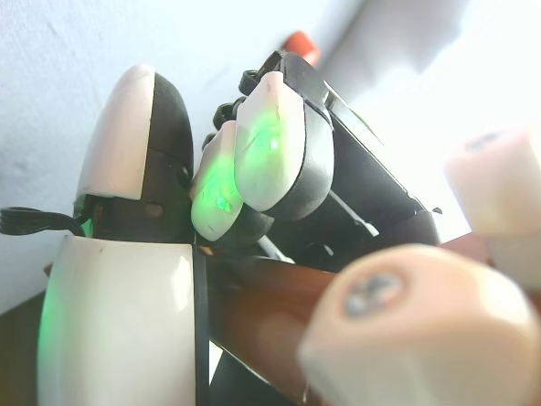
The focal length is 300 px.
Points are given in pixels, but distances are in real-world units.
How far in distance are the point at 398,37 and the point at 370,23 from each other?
4.7 centimetres

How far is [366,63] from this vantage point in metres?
0.442

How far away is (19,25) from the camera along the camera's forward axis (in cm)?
18.7

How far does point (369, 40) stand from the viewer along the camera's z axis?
42.1cm

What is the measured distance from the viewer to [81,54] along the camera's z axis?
0.229m

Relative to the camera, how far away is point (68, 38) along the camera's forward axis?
0.213 m

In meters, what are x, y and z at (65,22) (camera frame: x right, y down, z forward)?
(-0.131, -0.115, 0.203)

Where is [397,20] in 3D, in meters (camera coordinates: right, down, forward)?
(0.163, -0.233, 0.377)

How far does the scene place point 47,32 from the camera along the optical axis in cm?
20.1

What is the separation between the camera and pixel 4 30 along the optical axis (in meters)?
0.184

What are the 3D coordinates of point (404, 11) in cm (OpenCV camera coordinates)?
(16.6, -23.8, 36.6)

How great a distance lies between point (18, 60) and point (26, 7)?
0.121 ft

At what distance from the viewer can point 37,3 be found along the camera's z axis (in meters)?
0.184

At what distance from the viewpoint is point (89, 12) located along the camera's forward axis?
0.679 feet
